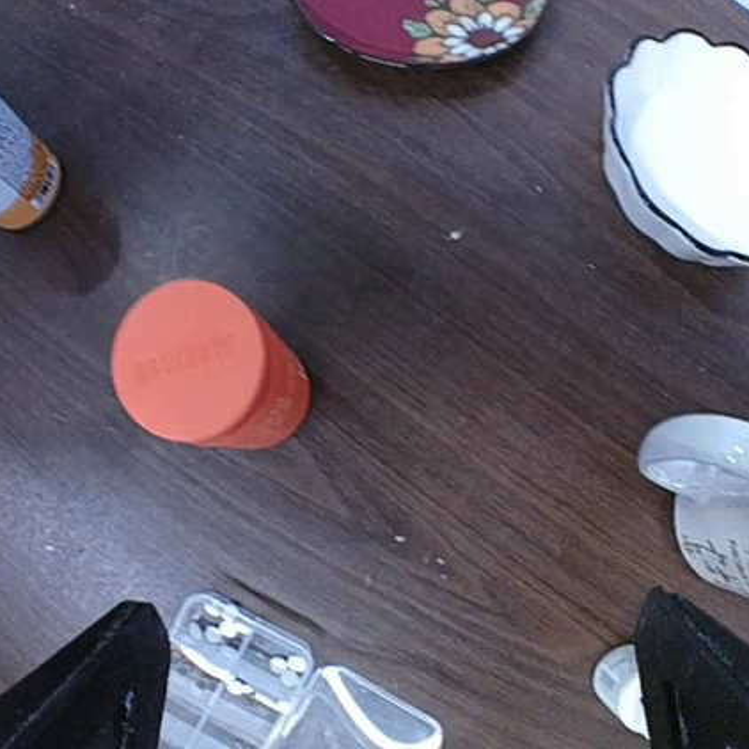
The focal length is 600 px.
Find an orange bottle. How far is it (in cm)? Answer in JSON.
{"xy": [208, 377], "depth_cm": 17.9}
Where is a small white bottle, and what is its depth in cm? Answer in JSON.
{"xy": [618, 687], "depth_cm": 22.2}
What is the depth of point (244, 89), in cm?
32.2
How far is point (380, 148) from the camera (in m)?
0.314
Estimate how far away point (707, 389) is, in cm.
28.8
